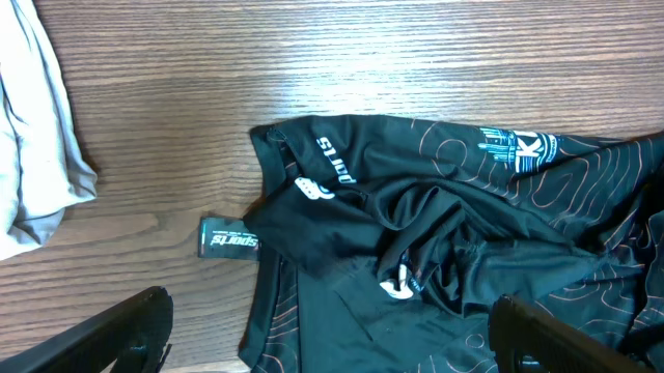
[request] What's the distance between the gripper's fingertips and the cloth at (47, 176)? In inches, please. Format: JSON
[reply] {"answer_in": 7.5}
[request] The distance from the gripper fingertips to the small dark tag is what? In inches, please. Format: JSON
[reply] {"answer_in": 6.6}
